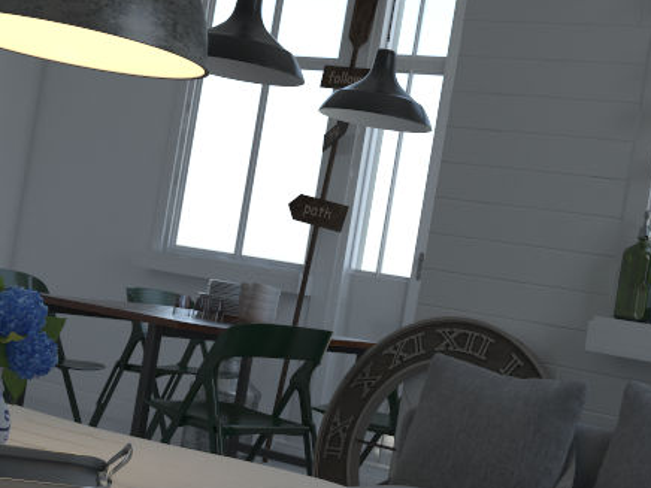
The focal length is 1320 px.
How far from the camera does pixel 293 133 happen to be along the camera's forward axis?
29.8 feet

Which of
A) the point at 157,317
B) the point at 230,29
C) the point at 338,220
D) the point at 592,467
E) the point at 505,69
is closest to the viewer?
the point at 592,467

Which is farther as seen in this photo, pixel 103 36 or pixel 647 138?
pixel 647 138

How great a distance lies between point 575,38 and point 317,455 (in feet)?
6.51

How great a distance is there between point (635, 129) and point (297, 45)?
14.7 ft

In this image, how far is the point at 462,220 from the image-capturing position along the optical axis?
5361mm

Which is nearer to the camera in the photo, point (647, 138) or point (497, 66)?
point (647, 138)

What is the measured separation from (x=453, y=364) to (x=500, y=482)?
1.78ft

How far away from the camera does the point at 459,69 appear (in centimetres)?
546

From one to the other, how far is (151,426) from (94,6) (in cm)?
565

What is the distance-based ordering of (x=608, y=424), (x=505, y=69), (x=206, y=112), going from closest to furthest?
(x=608, y=424), (x=505, y=69), (x=206, y=112)

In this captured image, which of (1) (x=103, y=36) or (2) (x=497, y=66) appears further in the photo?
(2) (x=497, y=66)

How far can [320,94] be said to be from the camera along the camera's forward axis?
8968 millimetres

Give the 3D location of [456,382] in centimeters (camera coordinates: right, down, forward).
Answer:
(46, 49, 462)

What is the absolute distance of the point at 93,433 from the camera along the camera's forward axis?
338cm

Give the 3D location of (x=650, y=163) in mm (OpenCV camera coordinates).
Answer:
(1216, -305, 4885)

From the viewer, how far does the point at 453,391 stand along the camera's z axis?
181 inches

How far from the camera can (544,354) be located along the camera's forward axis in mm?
5060

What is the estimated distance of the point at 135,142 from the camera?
388 inches

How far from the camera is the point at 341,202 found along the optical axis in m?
8.66

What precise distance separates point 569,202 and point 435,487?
1.30 m

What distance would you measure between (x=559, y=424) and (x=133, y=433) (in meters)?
2.11

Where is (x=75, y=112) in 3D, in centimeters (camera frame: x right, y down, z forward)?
(-186, -98, 1026)
